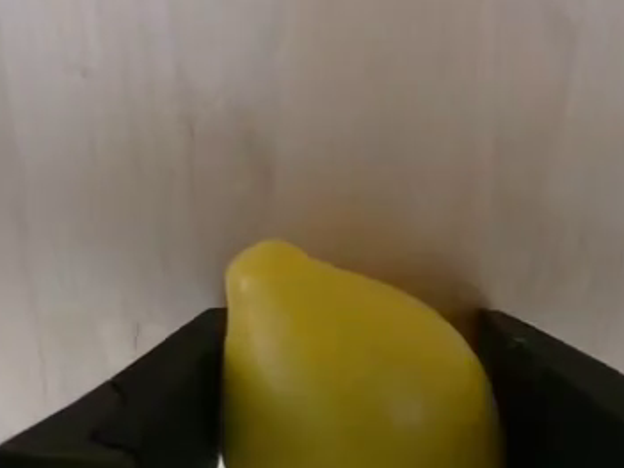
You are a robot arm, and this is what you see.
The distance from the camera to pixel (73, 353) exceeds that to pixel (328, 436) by 1.3 in.
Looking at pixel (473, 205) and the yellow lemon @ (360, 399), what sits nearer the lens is the yellow lemon @ (360, 399).
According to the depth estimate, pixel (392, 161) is 3.9 in from the camera.
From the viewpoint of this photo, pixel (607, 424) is 2.7 in away.
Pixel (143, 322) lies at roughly 4.3 in from the camera.
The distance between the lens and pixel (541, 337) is 3.6 in.
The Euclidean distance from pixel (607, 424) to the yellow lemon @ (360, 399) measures 1.2 in.
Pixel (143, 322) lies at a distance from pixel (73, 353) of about 0.7 in.
